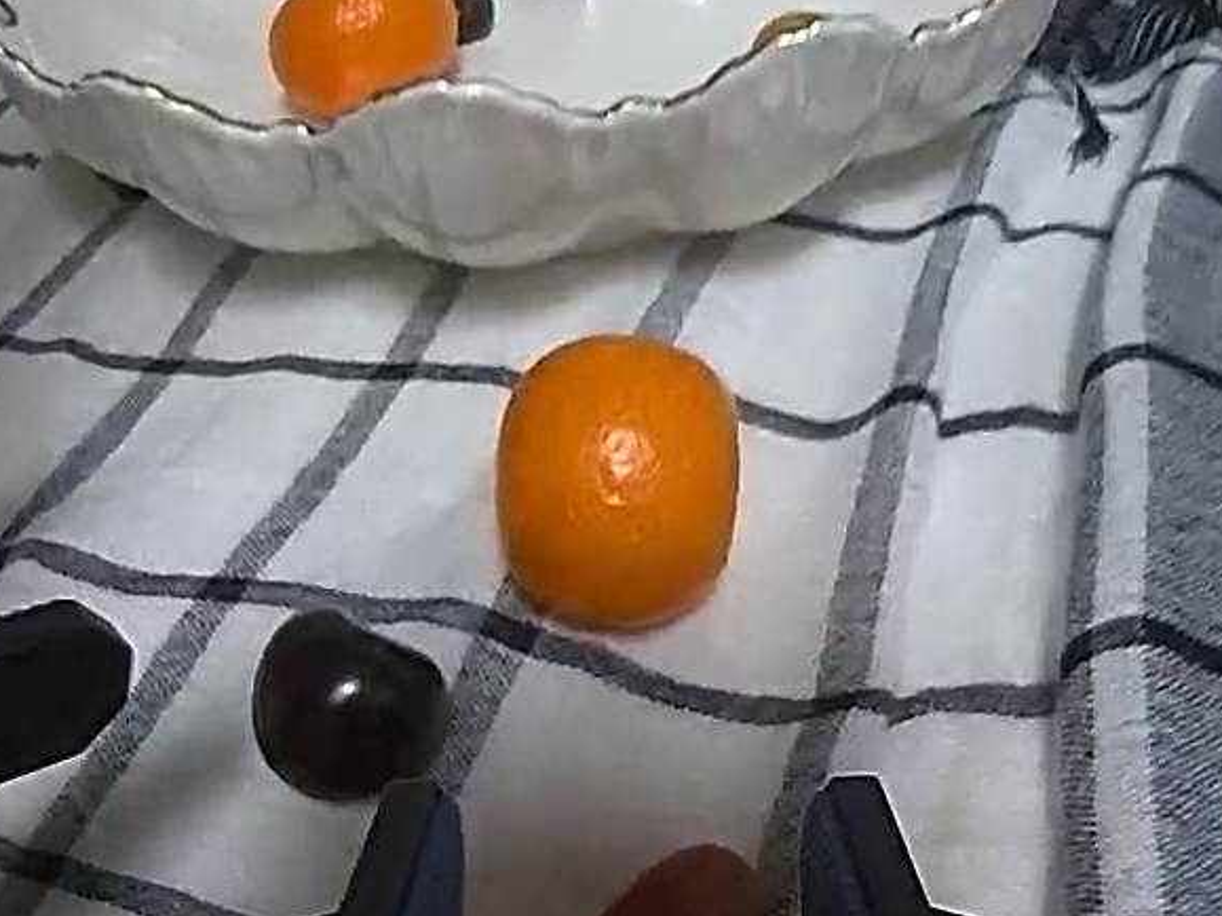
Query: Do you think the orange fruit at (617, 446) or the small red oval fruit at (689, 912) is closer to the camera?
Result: the small red oval fruit
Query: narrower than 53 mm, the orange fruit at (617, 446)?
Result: yes
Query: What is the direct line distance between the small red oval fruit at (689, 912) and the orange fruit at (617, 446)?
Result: 0.066 m
